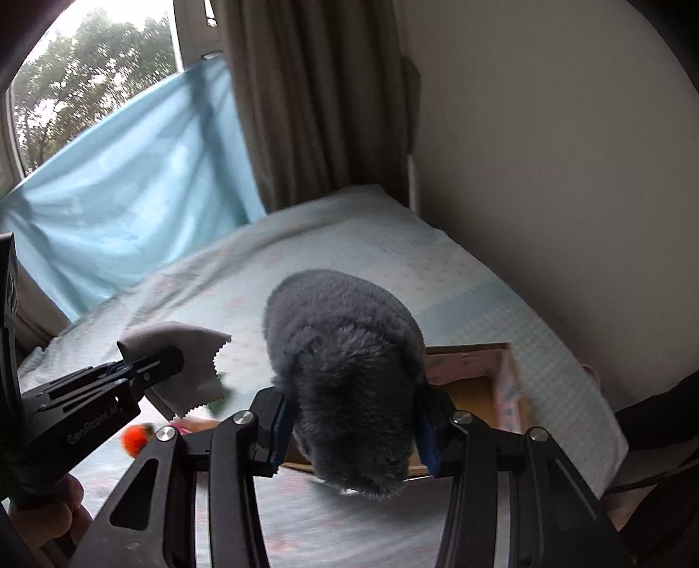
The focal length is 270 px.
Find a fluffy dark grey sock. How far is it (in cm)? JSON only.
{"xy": [345, 376], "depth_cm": 8.7}
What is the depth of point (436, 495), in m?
0.286
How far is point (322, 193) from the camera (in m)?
0.868
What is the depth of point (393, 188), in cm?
94.5
